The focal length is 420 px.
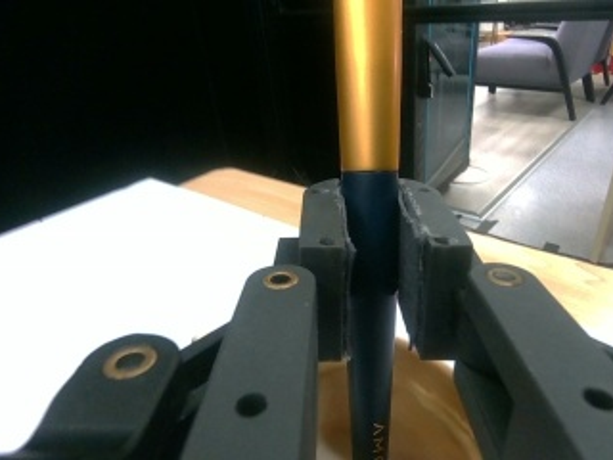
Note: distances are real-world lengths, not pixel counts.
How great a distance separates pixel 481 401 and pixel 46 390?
0.25m

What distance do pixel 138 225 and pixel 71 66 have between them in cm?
53.0

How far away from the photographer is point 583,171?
1977 millimetres

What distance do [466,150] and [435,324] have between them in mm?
2091

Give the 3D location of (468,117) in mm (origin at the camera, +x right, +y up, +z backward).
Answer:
(757, 524, -1889)

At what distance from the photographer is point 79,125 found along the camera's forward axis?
0.79 m

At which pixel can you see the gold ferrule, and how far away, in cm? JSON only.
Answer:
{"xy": [366, 87], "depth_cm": 7.8}

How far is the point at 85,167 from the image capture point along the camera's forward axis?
810mm

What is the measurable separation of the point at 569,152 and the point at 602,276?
2.33m

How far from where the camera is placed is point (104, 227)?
1.332 ft

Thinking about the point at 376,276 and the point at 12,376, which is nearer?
the point at 376,276

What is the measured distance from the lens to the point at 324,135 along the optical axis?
1.29m

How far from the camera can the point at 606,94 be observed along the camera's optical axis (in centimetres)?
295.3

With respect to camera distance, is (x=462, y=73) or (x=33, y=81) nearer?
(x=33, y=81)

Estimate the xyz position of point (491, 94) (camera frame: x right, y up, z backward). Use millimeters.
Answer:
(1577, 1152, -3426)

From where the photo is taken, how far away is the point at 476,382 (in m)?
0.07

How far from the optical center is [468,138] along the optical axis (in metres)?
1.98

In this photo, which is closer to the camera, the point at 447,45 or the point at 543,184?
the point at 447,45
